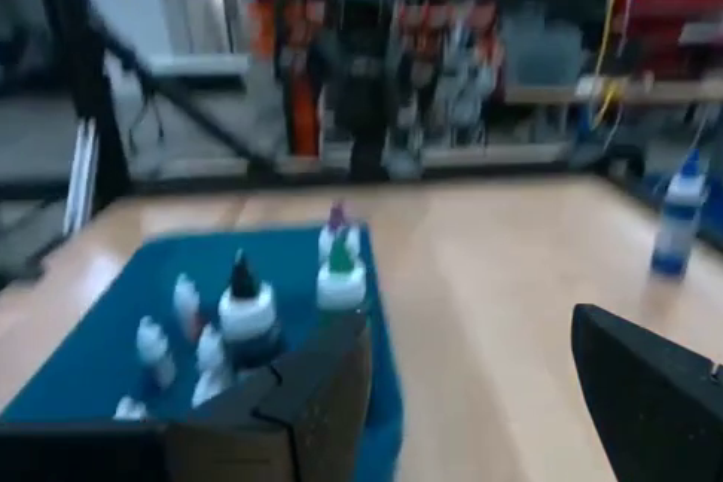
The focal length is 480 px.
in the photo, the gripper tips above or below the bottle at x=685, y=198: Below
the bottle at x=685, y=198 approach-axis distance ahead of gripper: 34 cm
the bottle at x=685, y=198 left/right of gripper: Right
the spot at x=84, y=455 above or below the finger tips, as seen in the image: Below
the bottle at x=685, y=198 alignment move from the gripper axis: Right by 23 cm and down by 7 cm
